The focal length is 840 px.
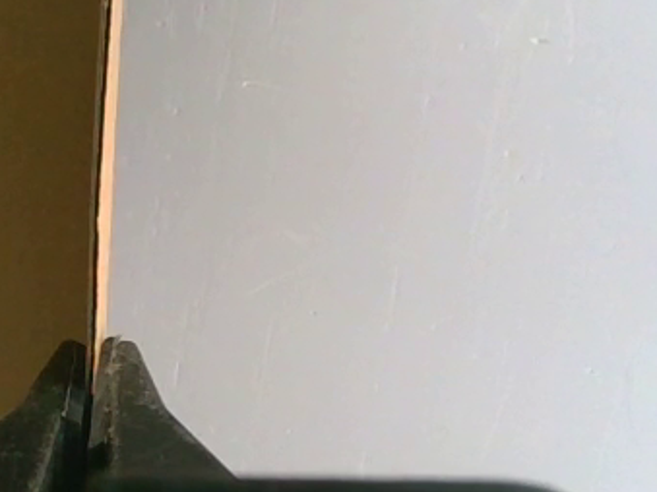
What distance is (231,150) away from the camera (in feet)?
1.76

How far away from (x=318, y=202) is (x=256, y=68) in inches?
3.60

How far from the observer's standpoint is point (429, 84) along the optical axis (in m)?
0.52

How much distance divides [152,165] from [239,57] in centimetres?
9.0

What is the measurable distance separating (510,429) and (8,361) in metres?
0.44

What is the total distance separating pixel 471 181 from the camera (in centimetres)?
52.9

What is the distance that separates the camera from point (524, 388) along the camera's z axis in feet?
1.83

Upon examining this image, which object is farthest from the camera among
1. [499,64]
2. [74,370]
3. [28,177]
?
[499,64]

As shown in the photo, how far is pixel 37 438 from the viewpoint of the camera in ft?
0.29

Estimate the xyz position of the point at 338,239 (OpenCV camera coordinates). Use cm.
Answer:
(0.4, -0.4, 54.4)

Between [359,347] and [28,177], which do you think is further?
[359,347]

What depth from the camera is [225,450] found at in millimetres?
589

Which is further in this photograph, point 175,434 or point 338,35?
point 338,35

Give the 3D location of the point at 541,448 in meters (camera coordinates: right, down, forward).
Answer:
(0.129, 0.127, 0.566)

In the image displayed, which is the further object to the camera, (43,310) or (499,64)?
(499,64)

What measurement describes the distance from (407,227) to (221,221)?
11.6 centimetres

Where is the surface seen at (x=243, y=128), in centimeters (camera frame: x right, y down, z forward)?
(-5.5, -7.4, 53.1)

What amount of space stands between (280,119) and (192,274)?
0.12 m

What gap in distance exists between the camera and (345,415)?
1.879ft

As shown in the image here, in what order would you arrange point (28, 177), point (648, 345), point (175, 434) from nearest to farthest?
point (175, 434)
point (28, 177)
point (648, 345)

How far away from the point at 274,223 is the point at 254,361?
0.316 feet

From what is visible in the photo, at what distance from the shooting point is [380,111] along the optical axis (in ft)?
1.71

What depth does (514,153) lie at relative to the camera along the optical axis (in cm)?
52.4
